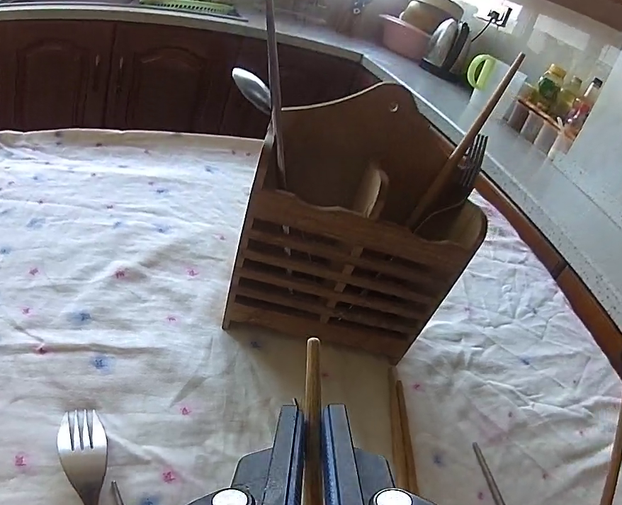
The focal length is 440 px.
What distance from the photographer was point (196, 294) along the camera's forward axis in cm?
32.3

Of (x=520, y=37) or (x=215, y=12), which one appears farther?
(x=520, y=37)

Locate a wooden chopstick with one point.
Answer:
(312, 380)

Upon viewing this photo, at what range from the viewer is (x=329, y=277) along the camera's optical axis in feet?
0.917

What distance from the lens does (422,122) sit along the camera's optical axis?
284 millimetres

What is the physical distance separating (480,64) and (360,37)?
0.676m

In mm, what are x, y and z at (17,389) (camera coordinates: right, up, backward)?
(-178, -77, -211)

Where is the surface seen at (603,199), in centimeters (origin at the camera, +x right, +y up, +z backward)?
(63.6, 13.6, -79.8)

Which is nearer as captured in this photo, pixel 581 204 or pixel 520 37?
pixel 581 204

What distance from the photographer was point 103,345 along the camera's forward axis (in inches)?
10.18

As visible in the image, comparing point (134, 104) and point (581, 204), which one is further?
point (134, 104)

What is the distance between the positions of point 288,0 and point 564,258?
1.313 m

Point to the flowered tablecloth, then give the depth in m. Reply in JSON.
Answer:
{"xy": [10, 281], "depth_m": 0.270}

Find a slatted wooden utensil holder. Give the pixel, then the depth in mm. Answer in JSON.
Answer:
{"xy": [354, 267], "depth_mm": 278}

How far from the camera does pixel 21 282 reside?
27.4cm

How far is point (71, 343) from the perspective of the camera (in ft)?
0.820

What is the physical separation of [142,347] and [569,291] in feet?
1.838

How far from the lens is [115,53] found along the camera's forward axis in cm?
103.0

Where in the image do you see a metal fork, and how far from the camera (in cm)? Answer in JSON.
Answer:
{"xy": [83, 451], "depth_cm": 18.9}

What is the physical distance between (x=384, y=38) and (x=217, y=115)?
0.774 metres

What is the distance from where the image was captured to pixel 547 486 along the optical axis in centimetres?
27.1
